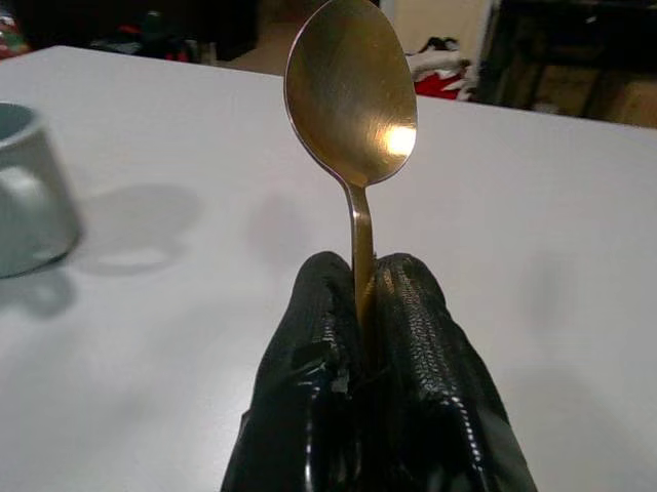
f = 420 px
Going straight from the spoon @ [351, 92] to pixel [91, 283] covers 214 mm.
Along the camera's viewing axis, pixel [309, 243] is 285 mm out.
The camera is separated from the spoon @ [351, 92] by 122 mm.
Pixel [153, 228] is at a depth of 293 mm.
